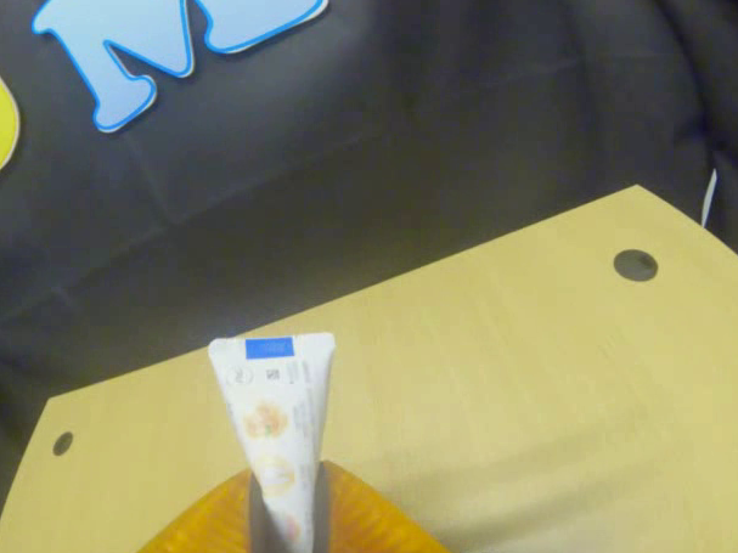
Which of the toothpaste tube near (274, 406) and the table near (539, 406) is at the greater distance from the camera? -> Between the table near (539, 406) and the toothpaste tube near (274, 406), the one that lies farther from the camera is the table.
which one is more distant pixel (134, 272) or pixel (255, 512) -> Between pixel (134, 272) and pixel (255, 512), the object deeper in the scene is pixel (134, 272).
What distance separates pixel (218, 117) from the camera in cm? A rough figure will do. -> The distance between the lens and pixel (218, 117) is 41 centimetres.
